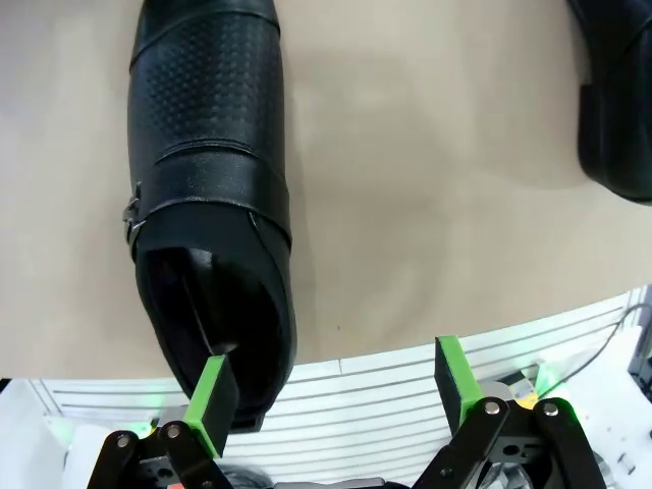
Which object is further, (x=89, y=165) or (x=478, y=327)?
(x=478, y=327)

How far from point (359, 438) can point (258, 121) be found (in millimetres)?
512

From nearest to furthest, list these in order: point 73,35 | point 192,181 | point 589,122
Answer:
1. point 192,181
2. point 73,35
3. point 589,122

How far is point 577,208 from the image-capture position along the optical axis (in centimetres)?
24.8

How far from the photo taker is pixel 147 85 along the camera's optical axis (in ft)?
0.519

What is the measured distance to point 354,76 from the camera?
204 millimetres

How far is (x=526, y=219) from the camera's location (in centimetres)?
24.8

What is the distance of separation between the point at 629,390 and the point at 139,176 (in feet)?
2.160

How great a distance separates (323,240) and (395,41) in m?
0.135

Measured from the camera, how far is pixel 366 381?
1.548 ft

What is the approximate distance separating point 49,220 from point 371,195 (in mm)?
232

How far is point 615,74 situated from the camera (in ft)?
0.536

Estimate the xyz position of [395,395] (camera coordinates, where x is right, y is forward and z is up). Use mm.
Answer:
(96, 487, -202)

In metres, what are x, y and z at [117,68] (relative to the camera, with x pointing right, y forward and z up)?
(-0.131, 0.187, 0.114)

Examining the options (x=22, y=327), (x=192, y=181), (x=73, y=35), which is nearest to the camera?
(x=192, y=181)

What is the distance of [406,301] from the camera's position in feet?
0.870

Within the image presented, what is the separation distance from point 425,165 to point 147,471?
21.8cm

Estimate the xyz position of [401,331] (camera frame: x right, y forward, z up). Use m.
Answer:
(0.057, 0.276, -0.061)

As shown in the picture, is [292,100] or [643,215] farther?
[643,215]

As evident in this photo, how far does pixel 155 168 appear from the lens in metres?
0.142

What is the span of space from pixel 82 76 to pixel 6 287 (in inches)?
7.62

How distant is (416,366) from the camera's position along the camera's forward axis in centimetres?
46.8

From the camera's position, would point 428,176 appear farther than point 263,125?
Yes
